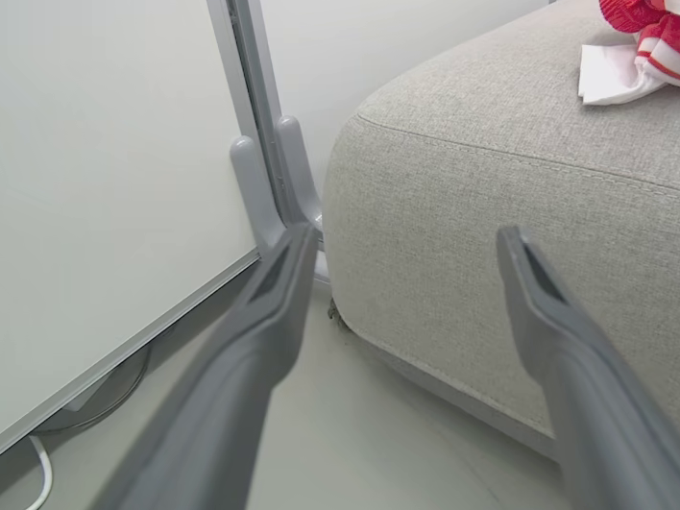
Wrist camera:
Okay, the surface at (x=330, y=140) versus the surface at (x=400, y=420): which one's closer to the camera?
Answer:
the surface at (x=400, y=420)
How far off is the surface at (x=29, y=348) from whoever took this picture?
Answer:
roughly 52.5 cm
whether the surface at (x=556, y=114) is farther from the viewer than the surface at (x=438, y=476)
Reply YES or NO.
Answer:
NO
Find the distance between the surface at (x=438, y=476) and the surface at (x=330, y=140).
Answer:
roughly 51.0 cm
